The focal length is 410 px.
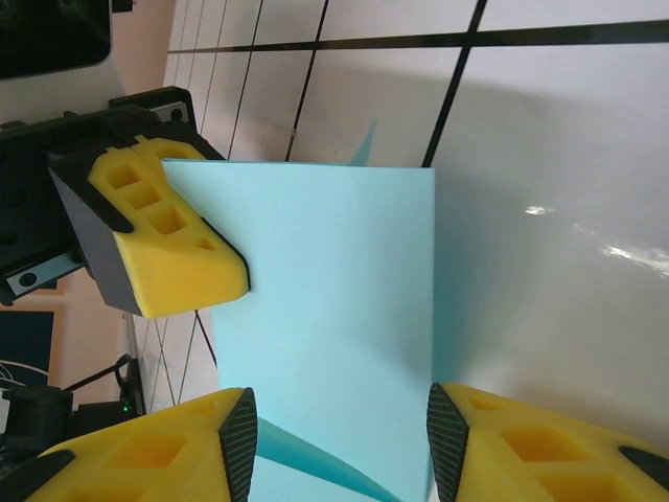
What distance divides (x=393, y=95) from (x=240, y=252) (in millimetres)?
73

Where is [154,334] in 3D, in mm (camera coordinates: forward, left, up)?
(483, 211, -92)

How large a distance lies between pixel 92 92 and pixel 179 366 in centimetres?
26.2

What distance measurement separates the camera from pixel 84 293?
2.384 feet

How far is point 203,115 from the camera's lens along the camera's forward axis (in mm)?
370

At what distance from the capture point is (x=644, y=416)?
0.072 meters

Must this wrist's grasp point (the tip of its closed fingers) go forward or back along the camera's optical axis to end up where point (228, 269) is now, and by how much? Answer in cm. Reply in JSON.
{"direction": "forward", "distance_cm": 3.5}

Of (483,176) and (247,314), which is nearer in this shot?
(483,176)

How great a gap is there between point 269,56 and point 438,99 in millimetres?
158

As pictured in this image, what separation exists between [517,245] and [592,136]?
0.027 meters

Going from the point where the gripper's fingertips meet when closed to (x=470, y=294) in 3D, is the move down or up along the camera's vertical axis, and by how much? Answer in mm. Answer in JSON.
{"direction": "up", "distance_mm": 24}

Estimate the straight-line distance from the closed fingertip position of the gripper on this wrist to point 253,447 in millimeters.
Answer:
23

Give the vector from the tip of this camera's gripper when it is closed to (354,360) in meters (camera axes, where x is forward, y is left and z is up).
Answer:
(0.020, -0.004, 0.006)

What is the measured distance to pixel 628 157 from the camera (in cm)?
7.7

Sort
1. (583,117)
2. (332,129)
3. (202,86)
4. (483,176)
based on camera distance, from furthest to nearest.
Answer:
(202,86) > (332,129) > (483,176) > (583,117)

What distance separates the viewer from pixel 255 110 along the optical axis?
25.5cm

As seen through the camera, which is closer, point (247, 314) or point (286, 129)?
point (247, 314)

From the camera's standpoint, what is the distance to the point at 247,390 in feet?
0.297

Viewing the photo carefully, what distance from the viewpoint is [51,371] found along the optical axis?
0.751m

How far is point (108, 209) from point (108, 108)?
0.236ft

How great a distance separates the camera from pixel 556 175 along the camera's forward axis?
89mm

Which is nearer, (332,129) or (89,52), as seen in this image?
(89,52)

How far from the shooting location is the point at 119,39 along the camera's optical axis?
58.9 centimetres

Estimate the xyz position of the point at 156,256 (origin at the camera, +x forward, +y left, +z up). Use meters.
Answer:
(0.123, 0.053, 0.000)

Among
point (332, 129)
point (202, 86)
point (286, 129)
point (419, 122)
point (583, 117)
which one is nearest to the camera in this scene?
point (583, 117)

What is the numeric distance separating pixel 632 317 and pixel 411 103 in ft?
0.288

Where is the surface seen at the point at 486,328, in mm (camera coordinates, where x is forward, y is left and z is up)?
(101, -37, -18)
